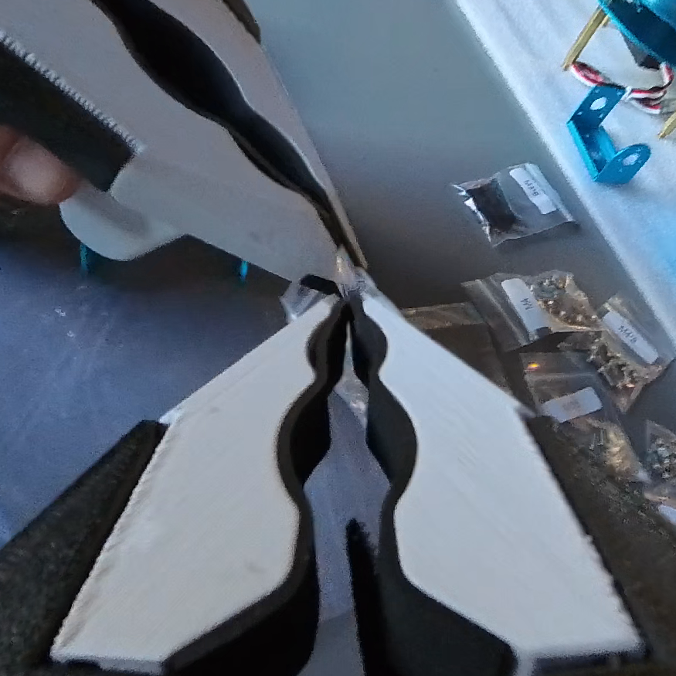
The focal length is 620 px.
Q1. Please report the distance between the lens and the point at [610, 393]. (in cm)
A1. 26.8 centimeters

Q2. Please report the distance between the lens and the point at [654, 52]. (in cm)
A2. 32.4 centimeters

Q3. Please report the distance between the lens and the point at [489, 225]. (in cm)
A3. 29.8 centimeters

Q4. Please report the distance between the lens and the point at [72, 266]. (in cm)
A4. 23.0 centimeters

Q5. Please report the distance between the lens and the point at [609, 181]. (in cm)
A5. 33.7 centimeters

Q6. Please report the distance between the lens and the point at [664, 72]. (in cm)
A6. 37.1 centimeters

